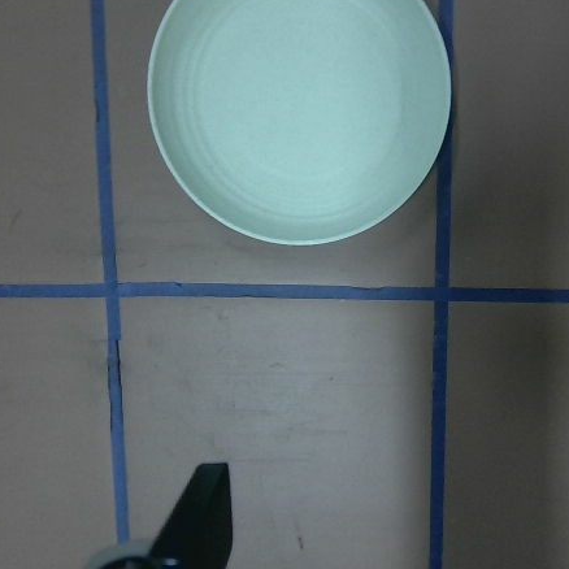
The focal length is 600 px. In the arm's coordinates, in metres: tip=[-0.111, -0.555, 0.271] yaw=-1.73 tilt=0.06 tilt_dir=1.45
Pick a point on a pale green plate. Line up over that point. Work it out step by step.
Pale green plate: at (300, 65)
Where the gripper would land: (404, 297)
Error right in the image ≈ -0.071 m
Error up in the image ≈ 0.163 m
Image right, in the arm's axes = (cos(yaw), sin(yaw)) = (cos(-1.73), sin(-1.73)) = (-0.159, -0.987)
Image up, in the arm's axes = (-sin(yaw), cos(yaw)) = (0.987, -0.159)
Move = error right × image right + error up × image up = -0.071 × (-0.159, -0.987) + 0.163 × (0.987, -0.159) = (0.172, 0.044) m
Goal = tip + move = (-0.111, -0.555) + (0.172, 0.044) = (0.061, -0.511) m
Length of the move = √(0.172² + 0.044²) = 0.178 m
Lined up before the move (within 0.02 m)? 0.178 ≥ 0.02, so no
